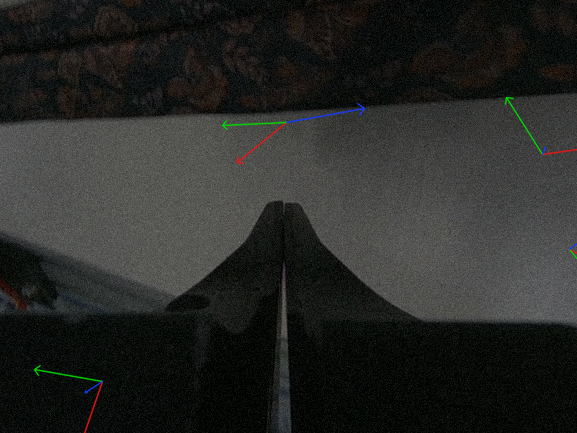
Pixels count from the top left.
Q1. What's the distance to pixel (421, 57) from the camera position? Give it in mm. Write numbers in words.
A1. One hundred twenty-three millimetres

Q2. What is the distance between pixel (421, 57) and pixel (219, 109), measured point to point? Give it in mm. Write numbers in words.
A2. Seventy millimetres

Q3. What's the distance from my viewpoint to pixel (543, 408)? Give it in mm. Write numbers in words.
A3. Thirty-three millimetres

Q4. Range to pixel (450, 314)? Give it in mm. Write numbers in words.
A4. One hundred seventy-three millimetres

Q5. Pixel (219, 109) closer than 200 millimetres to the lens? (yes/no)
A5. Yes

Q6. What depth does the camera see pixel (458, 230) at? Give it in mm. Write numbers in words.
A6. One hundred fifty-three millimetres

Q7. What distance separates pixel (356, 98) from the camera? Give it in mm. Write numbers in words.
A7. One hundred thirty-five millimetres

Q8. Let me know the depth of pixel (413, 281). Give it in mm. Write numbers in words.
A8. One hundred seventy-one millimetres

